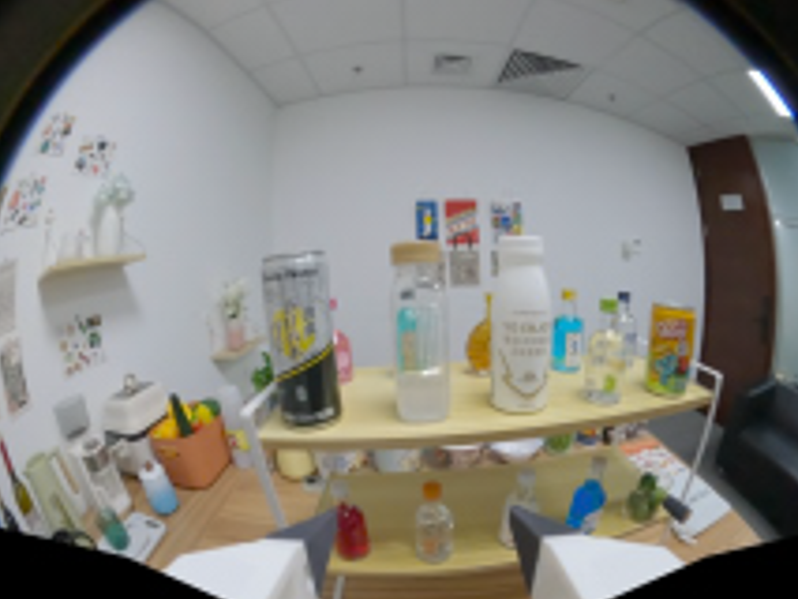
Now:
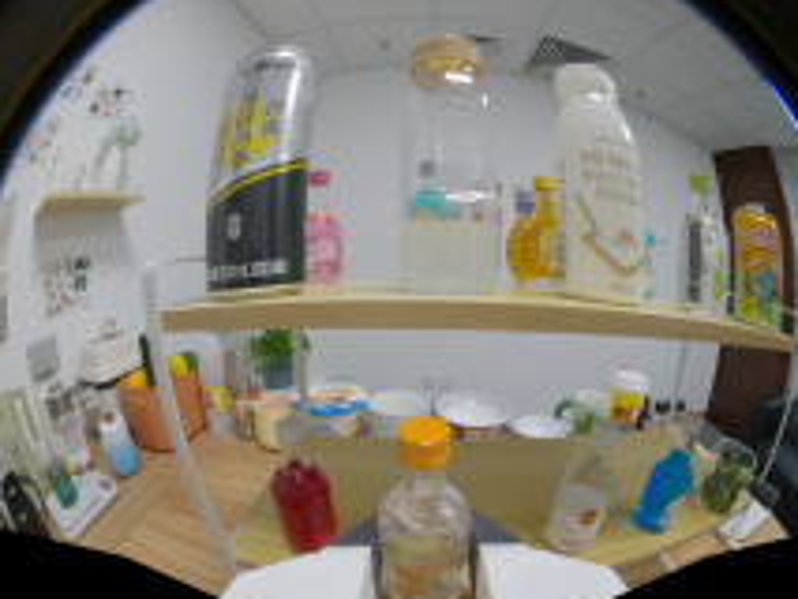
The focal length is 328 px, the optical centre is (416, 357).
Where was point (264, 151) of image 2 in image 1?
[310, 348]
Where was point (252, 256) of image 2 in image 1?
[314, 408]
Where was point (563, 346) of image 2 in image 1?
hidden
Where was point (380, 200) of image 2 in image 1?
[362, 226]
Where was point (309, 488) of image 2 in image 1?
[353, 520]
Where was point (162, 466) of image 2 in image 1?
[200, 502]
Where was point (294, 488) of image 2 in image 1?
[343, 521]
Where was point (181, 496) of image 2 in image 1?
[225, 526]
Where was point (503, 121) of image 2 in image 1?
[477, 138]
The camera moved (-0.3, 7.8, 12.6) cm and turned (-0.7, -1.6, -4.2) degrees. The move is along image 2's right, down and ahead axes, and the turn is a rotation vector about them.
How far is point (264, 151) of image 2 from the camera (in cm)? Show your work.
Match in image 1: (310, 348)
Lens distortion: too large to triangulate
Depth ≈ 11.5 cm
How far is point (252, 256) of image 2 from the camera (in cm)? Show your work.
Match in image 1: (314, 408)
Lens distortion: too large to triangulate
Depth ≈ 12.8 cm
